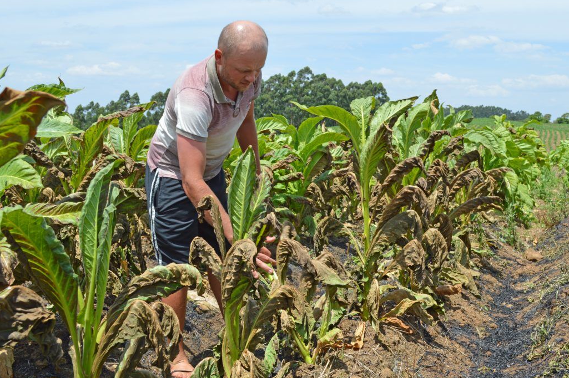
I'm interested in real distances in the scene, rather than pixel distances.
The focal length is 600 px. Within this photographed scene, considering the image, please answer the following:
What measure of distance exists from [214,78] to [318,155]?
3.28 metres

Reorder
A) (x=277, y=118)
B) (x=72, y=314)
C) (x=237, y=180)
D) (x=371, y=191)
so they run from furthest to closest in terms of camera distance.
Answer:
(x=277, y=118), (x=371, y=191), (x=237, y=180), (x=72, y=314)

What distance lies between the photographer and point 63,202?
2.45m

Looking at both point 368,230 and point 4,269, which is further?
point 368,230

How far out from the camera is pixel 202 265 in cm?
277

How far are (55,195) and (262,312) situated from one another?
2176mm

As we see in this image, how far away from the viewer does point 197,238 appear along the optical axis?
2.59m

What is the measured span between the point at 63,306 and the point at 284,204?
4.49 metres

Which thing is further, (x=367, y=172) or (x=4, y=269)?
(x=367, y=172)

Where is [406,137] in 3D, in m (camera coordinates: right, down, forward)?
(1.08, -0.46, 5.27)

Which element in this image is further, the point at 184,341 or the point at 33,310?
the point at 184,341

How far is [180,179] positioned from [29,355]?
136 cm

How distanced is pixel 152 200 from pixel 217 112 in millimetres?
643

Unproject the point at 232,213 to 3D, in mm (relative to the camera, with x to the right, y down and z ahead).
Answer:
(-239, 115, 2790)

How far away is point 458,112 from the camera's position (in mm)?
7642

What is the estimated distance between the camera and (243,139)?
3704mm

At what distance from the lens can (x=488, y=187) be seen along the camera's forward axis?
681 cm

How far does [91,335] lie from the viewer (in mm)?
2161

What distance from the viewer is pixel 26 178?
2784 millimetres

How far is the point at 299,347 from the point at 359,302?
97 centimetres

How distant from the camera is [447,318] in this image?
15.9 ft

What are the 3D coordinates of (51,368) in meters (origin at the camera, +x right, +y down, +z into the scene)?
(-1.30, 1.00, 3.37)

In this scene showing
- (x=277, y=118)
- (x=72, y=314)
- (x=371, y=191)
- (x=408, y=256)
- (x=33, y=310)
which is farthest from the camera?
(x=277, y=118)
